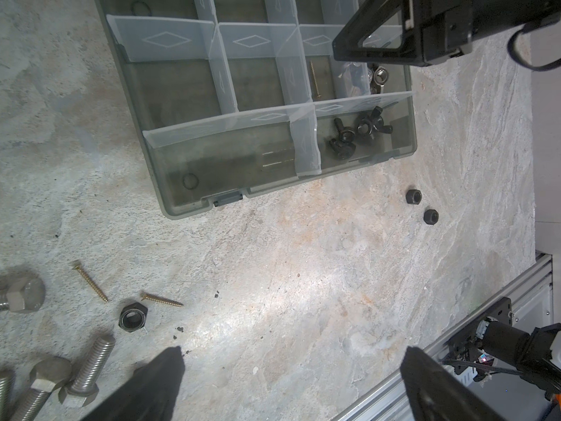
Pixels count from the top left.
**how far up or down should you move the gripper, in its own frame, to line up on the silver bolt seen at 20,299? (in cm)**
Move the gripper 3.6 cm down.

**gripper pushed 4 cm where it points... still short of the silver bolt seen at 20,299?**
yes

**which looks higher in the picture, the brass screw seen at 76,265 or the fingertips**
The brass screw seen at 76,265 is higher in the picture.

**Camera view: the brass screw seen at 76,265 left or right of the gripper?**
Left for the brass screw seen at 76,265.

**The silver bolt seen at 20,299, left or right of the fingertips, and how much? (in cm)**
It's 20.1 cm left.

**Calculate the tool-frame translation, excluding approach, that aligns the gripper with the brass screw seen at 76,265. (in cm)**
It's 18.7 cm left and 3.4 cm down.

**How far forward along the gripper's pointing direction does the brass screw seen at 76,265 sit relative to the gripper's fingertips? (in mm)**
Around 110 mm to go.

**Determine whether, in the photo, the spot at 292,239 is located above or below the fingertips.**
The spot at 292,239 appears above the fingertips in the photo.

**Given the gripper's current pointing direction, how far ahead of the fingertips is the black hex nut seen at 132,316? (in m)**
0.104 m along the approach axis.

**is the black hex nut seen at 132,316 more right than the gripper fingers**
no

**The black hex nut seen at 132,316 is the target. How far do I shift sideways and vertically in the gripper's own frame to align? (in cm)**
Move 15.0 cm left and 8.5 cm down.

